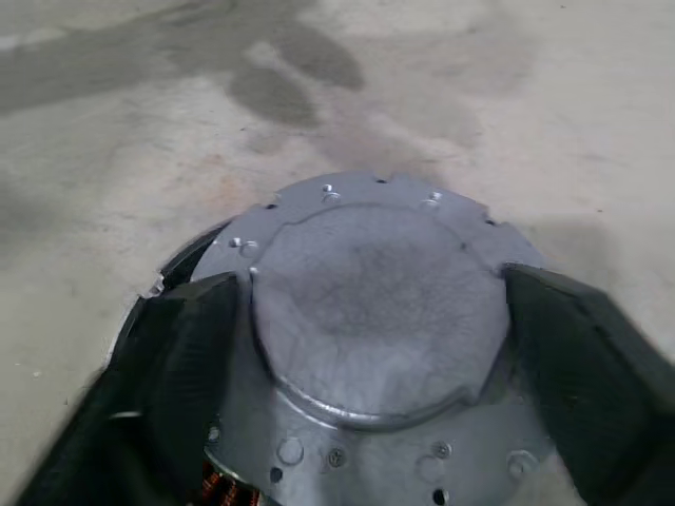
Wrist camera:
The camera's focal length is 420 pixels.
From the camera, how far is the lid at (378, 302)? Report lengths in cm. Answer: 9.7 cm.
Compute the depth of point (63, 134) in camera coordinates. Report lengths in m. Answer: 0.201 m.
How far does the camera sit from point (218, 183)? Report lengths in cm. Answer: 17.6 cm.
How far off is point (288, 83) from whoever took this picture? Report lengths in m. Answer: 0.207 m.
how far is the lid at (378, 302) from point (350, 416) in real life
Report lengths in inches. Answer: 1.1 in.
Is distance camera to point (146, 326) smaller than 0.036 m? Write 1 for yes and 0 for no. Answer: 0
